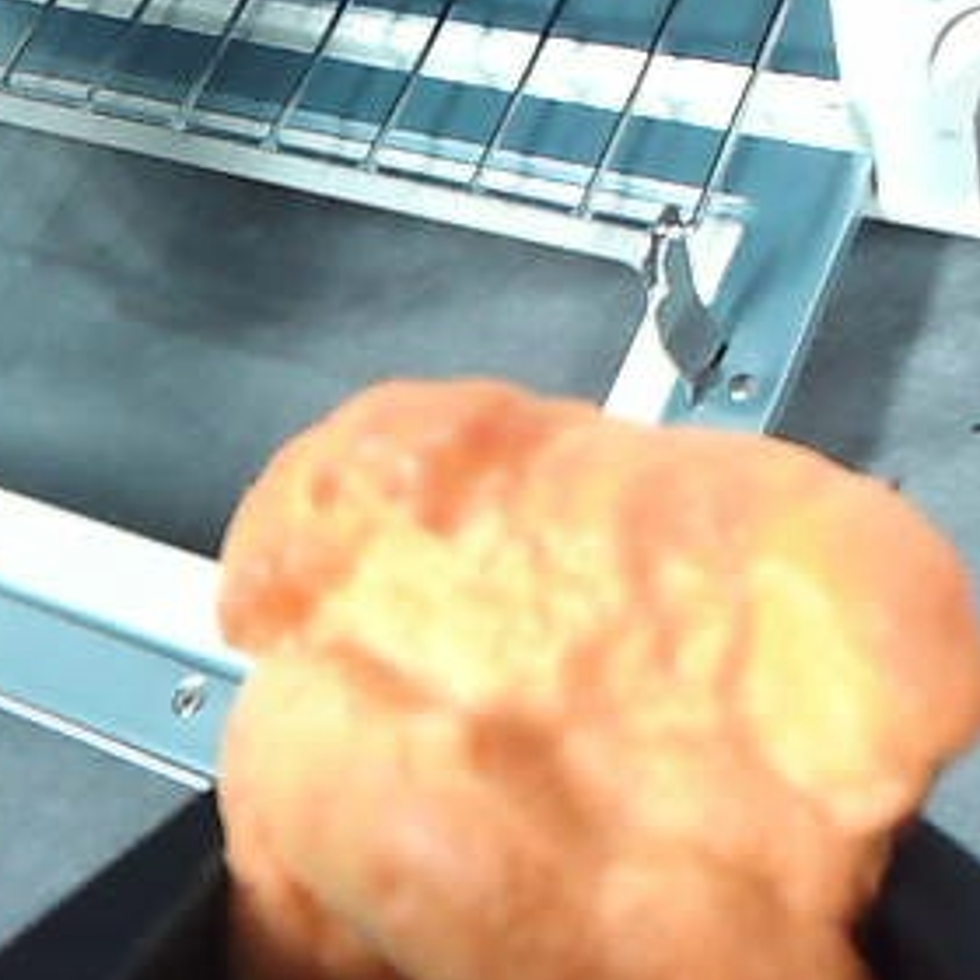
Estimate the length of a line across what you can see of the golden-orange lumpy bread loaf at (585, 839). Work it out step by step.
Real span ≈ 4.3 cm
Edge pixels: (223, 819), (887, 857)
Span in the image = √((887 - 223)² + (857 - 819)²) = 665 px
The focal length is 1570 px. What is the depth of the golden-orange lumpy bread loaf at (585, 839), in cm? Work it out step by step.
Depth = focal length × real span / span in the image = 1570 × 4.3 / 665 = 10.2 cm
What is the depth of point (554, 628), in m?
0.097
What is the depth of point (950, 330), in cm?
34.2
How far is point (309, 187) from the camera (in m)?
0.398
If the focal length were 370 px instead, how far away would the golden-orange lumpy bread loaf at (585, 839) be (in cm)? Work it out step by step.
Depth = focal length × real span / span in the image = 370 × 4.3 / 665 = 2.4 cm
